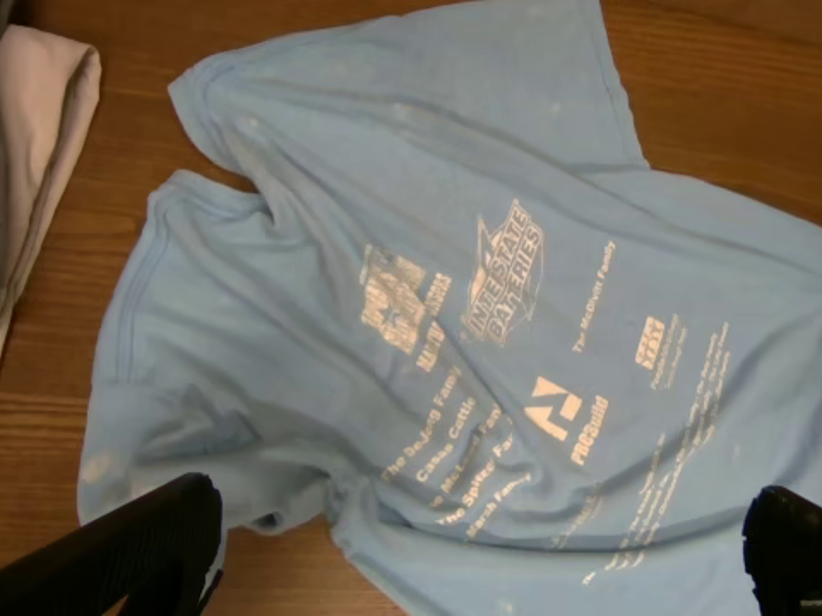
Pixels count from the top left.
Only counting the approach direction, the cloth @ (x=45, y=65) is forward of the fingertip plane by 0.295 metres.
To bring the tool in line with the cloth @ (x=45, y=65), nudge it left.
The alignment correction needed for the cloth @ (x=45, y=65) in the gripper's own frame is 0.269 metres left and 0.058 metres up.
